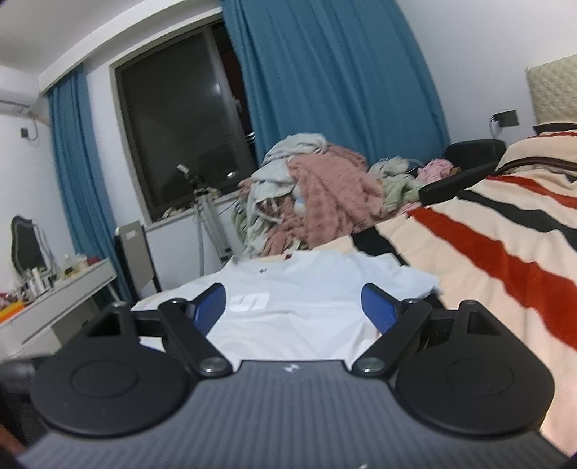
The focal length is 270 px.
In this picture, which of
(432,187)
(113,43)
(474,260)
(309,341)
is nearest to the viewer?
(309,341)

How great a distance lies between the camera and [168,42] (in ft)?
5.527

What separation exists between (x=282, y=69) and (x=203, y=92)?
0.643 m

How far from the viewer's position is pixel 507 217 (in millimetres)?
526

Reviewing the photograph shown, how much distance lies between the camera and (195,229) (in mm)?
1851

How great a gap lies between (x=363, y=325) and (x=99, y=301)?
2303 mm

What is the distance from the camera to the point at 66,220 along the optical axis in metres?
1.701

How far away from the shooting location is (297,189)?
1314 millimetres

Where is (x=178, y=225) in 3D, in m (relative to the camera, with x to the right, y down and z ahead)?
(-0.841, 0.010, 1.852)

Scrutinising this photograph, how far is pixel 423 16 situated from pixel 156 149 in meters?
2.301

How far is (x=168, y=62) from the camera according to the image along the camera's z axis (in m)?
1.739

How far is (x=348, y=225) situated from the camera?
123.1cm

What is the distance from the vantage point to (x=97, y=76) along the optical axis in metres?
1.609

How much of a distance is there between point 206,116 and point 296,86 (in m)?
0.723

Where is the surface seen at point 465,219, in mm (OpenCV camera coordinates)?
(471, -13, 624)

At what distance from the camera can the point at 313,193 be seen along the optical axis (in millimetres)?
1240

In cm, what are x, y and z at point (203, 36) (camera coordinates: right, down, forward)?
(-73.4, -153.2, 171.0)

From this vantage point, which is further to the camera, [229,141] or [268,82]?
[229,141]

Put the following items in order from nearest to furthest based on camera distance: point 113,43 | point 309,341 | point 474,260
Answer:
point 309,341, point 474,260, point 113,43

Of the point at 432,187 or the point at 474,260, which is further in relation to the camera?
the point at 432,187

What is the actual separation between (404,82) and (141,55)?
85.91 inches

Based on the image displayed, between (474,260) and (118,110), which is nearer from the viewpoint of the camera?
(474,260)

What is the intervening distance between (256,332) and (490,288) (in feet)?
1.416
